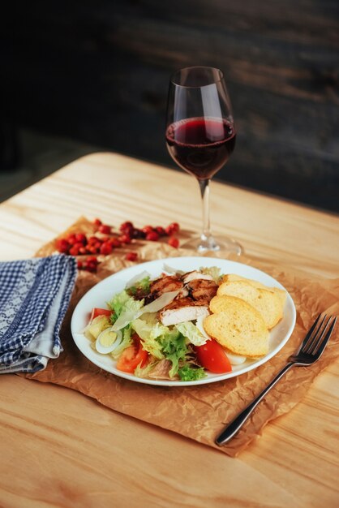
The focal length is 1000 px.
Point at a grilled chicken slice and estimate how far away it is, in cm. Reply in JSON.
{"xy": [182, 311], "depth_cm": 110.1}
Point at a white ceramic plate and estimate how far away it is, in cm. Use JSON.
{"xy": [155, 272], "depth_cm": 127.3}
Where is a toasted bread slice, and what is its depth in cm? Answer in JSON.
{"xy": [237, 326], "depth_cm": 108.0}
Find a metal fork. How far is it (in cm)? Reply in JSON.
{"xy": [298, 359], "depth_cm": 110.9}
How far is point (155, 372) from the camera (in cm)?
108.2
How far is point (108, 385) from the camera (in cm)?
110.6
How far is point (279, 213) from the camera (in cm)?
145.1
